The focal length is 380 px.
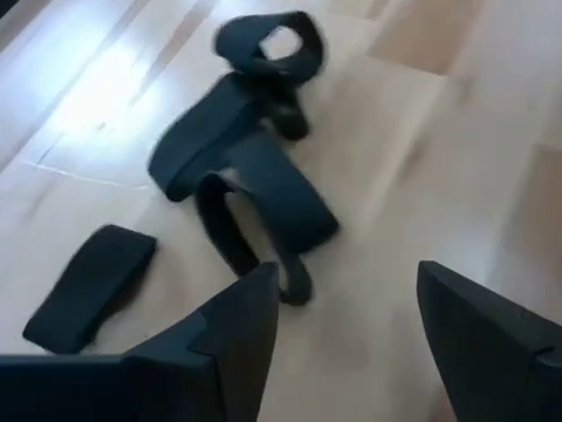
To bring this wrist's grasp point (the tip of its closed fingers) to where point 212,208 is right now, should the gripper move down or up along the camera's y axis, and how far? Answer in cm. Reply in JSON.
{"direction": "up", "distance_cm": 2.1}

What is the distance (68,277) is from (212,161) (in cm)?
6.6

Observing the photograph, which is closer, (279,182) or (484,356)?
(484,356)

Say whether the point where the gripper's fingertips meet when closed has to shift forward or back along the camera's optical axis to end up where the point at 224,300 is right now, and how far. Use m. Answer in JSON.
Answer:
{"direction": "back", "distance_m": 0.029}

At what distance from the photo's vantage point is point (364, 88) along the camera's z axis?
0.547 feet

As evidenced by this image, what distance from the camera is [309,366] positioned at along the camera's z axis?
0.127 meters

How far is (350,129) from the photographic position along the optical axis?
160 millimetres

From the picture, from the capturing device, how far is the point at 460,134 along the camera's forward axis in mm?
145

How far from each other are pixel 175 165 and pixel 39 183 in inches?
3.23

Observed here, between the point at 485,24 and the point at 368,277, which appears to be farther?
the point at 485,24

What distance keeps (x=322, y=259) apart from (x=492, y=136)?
0.271 feet

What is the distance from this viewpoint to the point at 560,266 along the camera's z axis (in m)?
0.117

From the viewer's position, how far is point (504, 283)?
120 mm

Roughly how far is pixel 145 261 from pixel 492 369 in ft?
0.424

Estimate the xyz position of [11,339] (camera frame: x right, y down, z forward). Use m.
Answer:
(-0.108, 0.052, 0.163)

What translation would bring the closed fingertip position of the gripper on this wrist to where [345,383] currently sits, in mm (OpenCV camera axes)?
(0, 37, 14)

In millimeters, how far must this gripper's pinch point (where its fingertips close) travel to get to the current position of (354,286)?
27

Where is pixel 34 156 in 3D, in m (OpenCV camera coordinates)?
(-0.123, -0.027, 0.202)

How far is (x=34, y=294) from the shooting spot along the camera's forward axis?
0.169 metres

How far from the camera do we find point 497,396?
6.4 centimetres

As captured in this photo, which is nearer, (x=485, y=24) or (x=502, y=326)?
(x=502, y=326)

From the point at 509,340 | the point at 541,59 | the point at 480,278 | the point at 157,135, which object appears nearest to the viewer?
the point at 509,340

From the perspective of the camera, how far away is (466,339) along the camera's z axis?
0.244 ft

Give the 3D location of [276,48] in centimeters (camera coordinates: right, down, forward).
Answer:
(-0.2, -8.0, 18.9)

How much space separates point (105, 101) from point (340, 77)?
12.2 centimetres

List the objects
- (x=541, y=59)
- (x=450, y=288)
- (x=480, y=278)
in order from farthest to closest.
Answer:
(x=541, y=59) > (x=480, y=278) > (x=450, y=288)

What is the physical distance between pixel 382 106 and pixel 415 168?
0.110 ft
